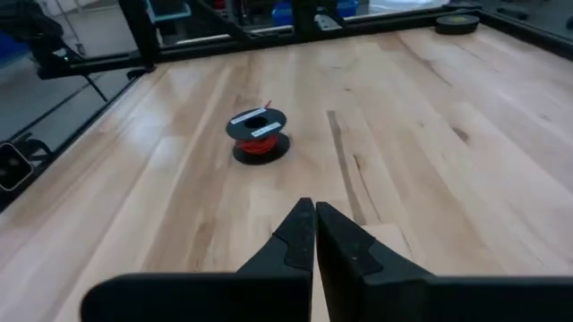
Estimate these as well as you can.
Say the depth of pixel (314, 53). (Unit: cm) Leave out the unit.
57.7

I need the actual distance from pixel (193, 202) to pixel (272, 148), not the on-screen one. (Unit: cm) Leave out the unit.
10.4

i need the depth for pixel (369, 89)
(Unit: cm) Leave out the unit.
41.9

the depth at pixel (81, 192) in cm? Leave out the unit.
31.4

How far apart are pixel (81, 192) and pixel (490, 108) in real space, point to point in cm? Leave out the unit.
47.8

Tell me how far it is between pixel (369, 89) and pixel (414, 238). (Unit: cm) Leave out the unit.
26.0

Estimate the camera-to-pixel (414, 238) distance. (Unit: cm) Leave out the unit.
21.7

